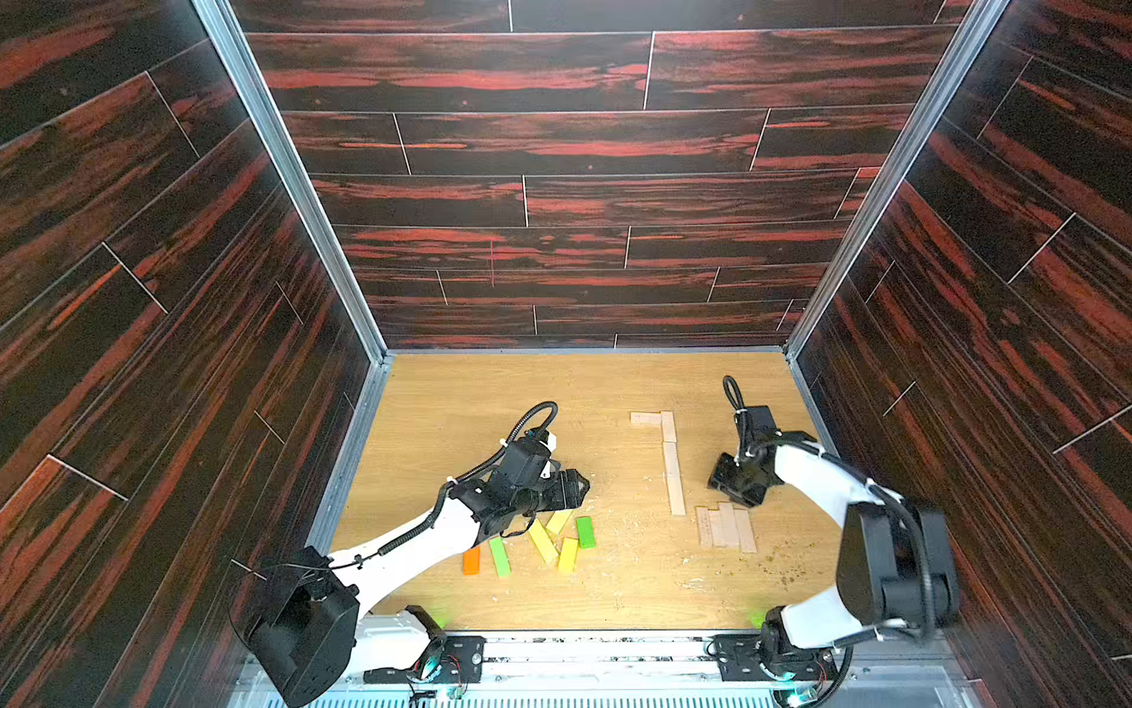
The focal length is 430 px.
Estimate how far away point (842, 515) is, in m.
0.515
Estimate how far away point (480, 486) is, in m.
0.625
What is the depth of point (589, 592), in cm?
81.8
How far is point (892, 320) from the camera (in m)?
0.871
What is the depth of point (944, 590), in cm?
44.6
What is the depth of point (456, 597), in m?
0.823
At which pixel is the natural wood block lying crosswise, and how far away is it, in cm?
(647, 418), 106.7 cm
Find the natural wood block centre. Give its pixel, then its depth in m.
(673, 469), 0.981 m
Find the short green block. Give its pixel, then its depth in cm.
(585, 524), 90.0 cm
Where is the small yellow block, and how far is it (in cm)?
(567, 559), 85.1 cm
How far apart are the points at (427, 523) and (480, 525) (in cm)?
7.6
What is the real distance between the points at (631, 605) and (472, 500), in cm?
41.2
